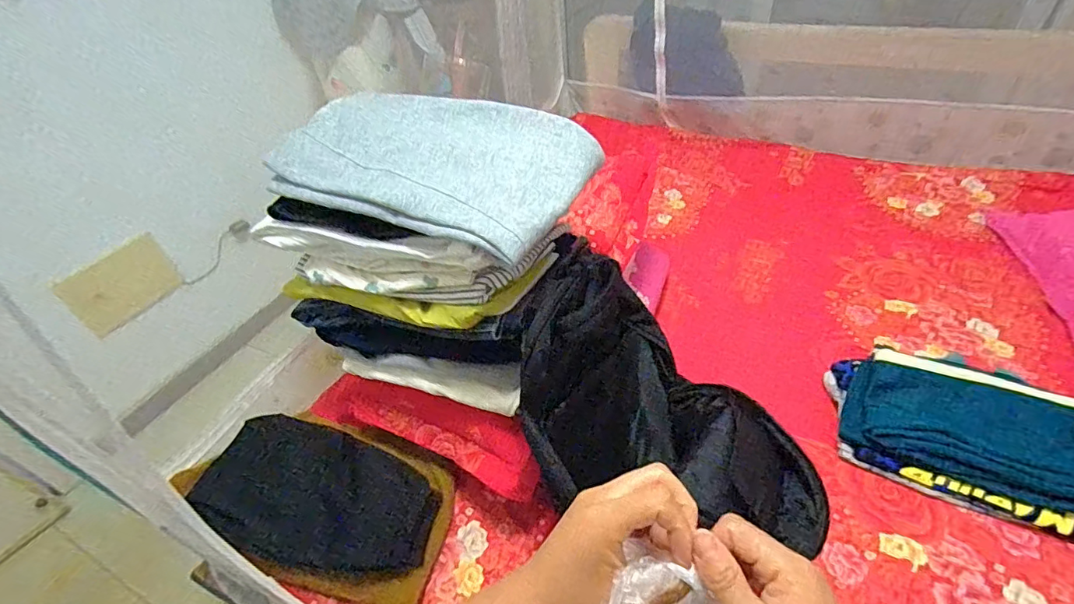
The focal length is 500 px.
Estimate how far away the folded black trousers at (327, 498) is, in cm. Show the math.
Opposite edges: (195, 482), (425, 553)
Real size: about 39.6 cm
Apparent size = sqrt((425 - 195)^2 + (553 - 482)^2) = 241 px
Depth = focal length * real size / apparent size = 500 * 39.6 / 241 = 82.2 cm
